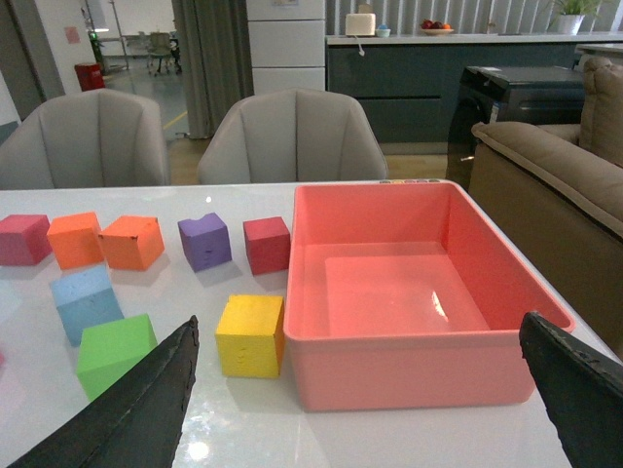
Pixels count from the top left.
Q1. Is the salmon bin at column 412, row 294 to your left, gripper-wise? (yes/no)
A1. No.

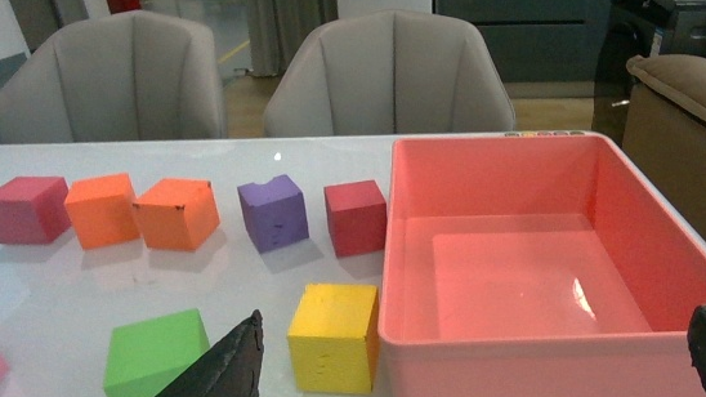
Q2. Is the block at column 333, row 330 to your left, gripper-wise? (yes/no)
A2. Yes.

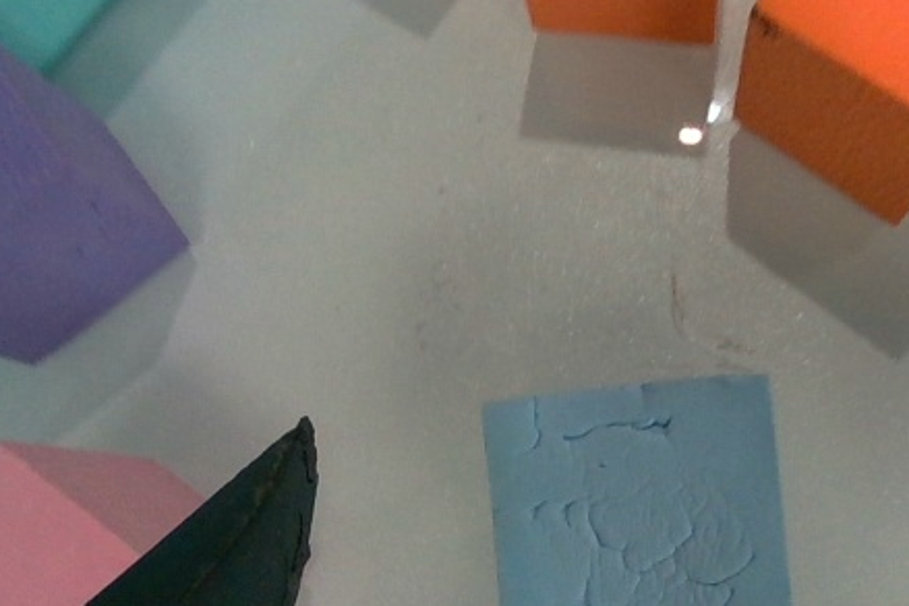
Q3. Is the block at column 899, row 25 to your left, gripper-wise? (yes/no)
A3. No.

